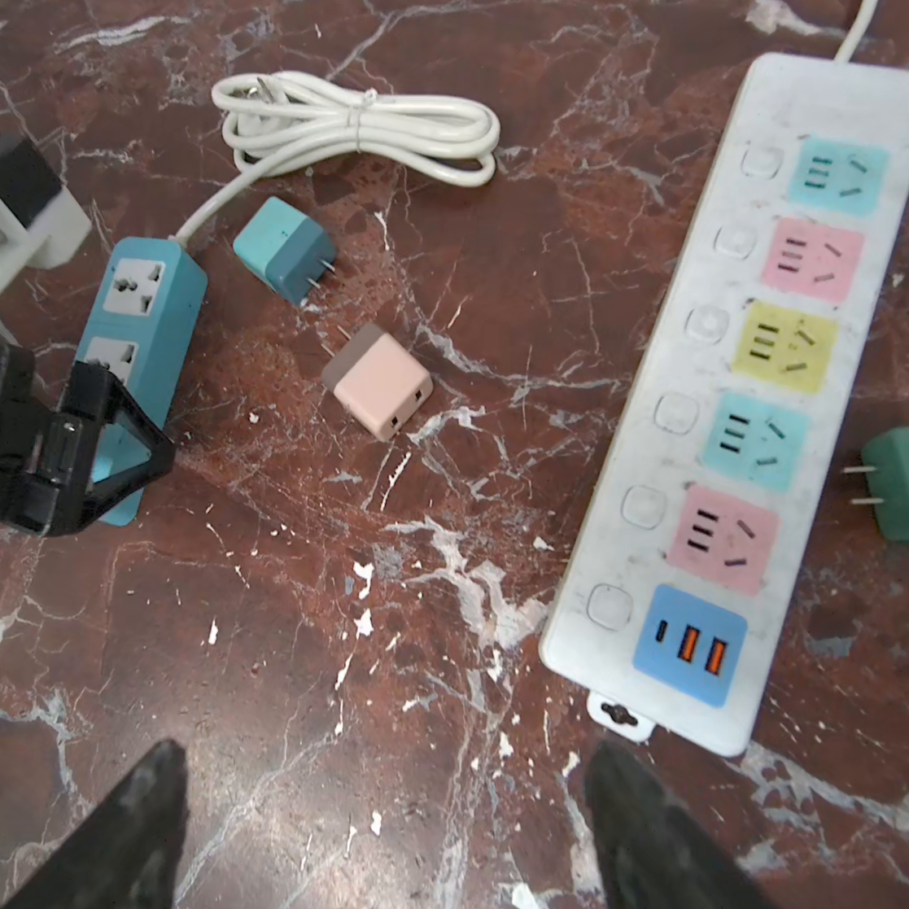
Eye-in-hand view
If a robot mixed up left and right and fetched what it thought was the right one of the teal plug at (283, 247) and the long white strip in this image, which would it bring, the teal plug at (283, 247) or the long white strip? Answer: The teal plug.
Compared with the teal plug at (283, 247), is the long white strip the object that calls for a wider grip from the robot hand? Answer: Yes.
If a crop box centered on the pink plug at (381, 384) were slid until it was centered on the long white strip, would it slide left or right? Answer: Right.
Which one could be packed into the other's tight-fitting case, the teal plug at (283, 247) or the long white strip? Answer: The teal plug.
